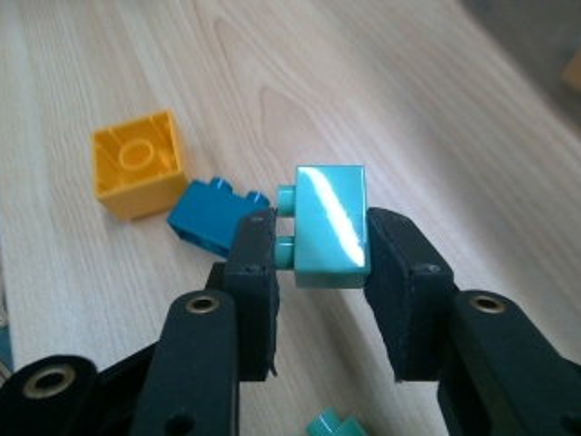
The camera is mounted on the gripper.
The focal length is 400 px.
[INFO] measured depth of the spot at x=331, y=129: 17 cm
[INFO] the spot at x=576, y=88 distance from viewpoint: 16 cm
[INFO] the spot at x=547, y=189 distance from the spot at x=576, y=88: 5 cm
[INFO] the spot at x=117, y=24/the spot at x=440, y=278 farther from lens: the spot at x=117, y=24
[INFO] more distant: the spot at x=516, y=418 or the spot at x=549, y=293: the spot at x=549, y=293
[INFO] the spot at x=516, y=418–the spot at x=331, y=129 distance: 14 cm
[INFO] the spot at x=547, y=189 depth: 14 cm
